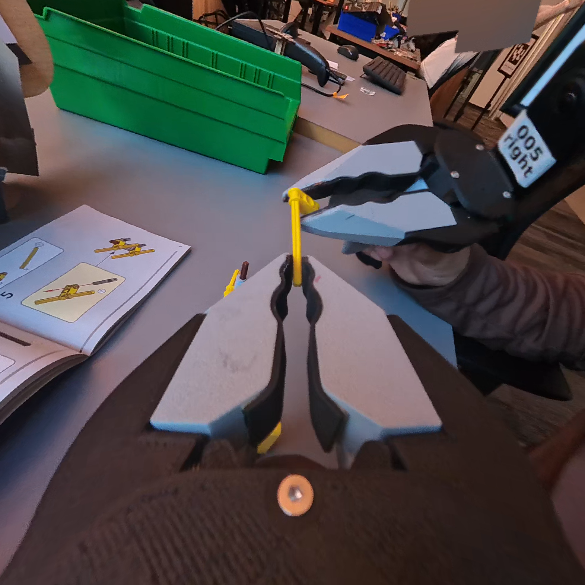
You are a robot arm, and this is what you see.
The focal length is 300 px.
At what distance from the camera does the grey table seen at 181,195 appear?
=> Approximately 12.6 inches.
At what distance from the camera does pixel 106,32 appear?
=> Approximately 11.9 inches.
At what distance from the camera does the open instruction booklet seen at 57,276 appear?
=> Approximately 8.4 inches.
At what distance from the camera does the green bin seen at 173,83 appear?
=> Approximately 13.0 inches.
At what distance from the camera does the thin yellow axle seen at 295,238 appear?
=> Approximately 6.0 inches.
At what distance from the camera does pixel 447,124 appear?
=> Approximately 44.5 inches.
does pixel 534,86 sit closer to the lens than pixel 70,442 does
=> Nope
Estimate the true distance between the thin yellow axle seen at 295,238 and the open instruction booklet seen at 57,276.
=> Approximately 7.0 inches.
